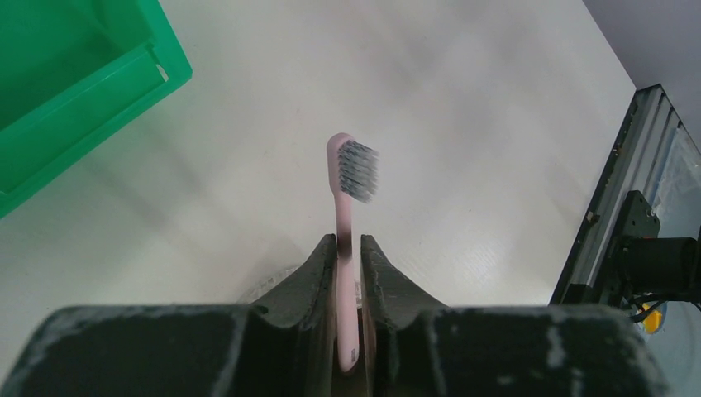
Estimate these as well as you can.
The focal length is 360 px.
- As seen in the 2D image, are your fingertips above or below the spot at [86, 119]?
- below
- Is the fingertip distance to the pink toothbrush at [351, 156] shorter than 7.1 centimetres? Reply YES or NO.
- YES
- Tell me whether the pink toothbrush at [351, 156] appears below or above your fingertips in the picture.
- above
